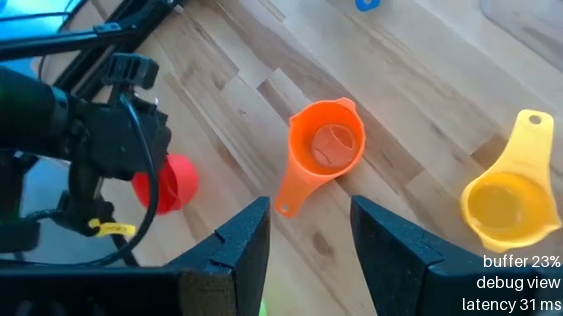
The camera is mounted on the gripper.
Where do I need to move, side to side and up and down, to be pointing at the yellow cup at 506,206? Correction is 220 millimeters right and 96 millimeters down.
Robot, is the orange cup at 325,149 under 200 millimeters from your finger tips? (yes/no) no
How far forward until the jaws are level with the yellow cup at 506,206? About 165 millimeters.
